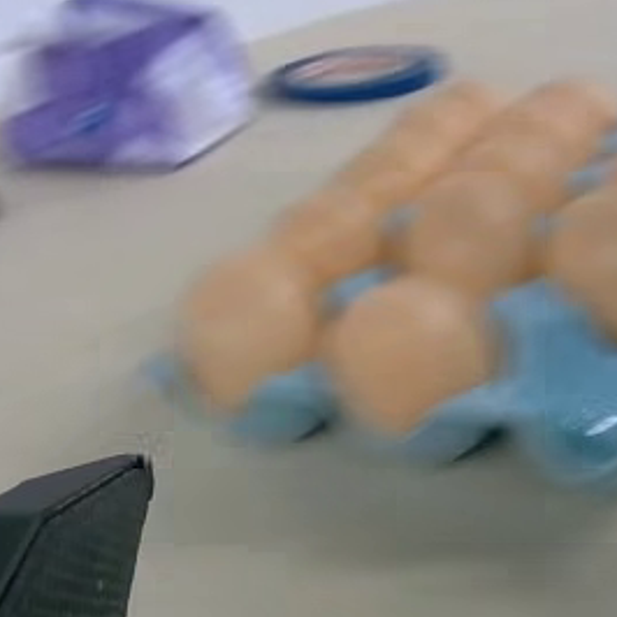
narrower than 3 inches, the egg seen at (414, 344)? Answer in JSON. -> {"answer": true}
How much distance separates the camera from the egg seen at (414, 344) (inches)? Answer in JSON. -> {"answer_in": 7.9}
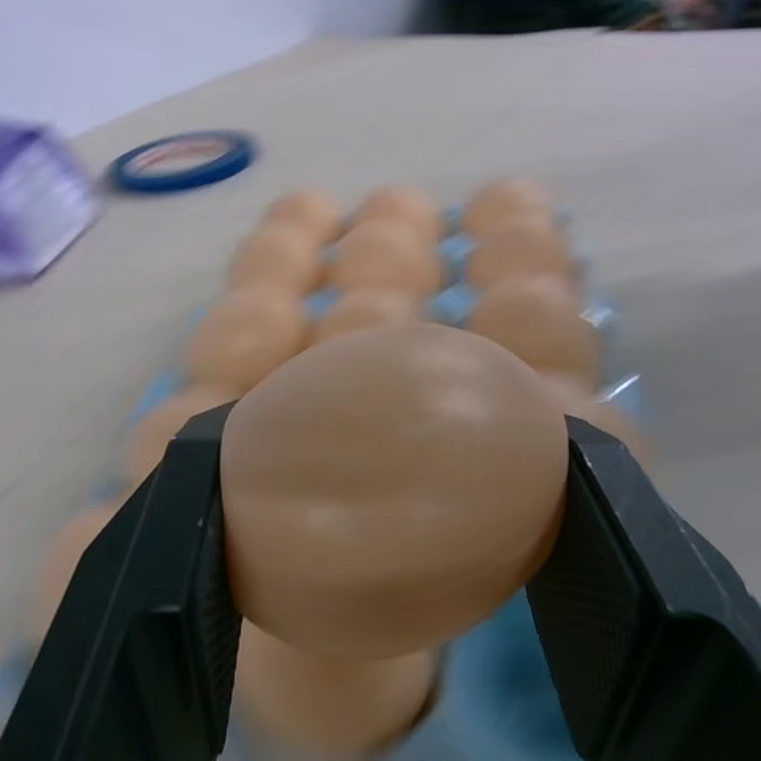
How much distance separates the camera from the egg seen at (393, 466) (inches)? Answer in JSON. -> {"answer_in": 2.7}
